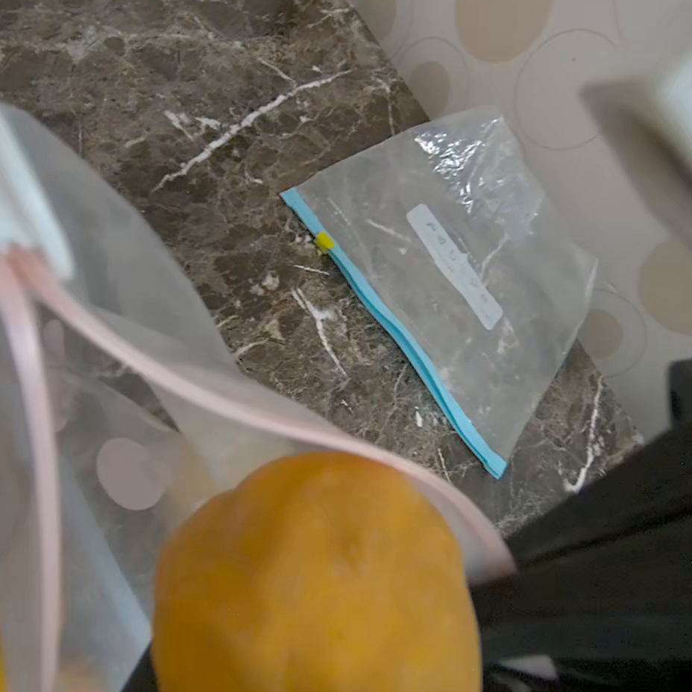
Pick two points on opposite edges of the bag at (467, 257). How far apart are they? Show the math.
Real size ≈ 26.3 cm
Edges: (382, 143), (555, 374)
Size in the image = √((555 − 382)² + (374 − 143)²) = 289 px
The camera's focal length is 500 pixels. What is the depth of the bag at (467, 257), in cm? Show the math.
Depth = focal length × real size ÷ size in the image = 500 × 26.3 ÷ 289 = 45.5 cm
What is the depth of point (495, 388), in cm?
43.3
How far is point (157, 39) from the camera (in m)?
0.395
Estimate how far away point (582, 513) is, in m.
0.102
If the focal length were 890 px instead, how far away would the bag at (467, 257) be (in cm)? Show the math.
Depth = focal length × real size ÷ size in the image = 890 × 26.3 ÷ 289 = 81.0 cm
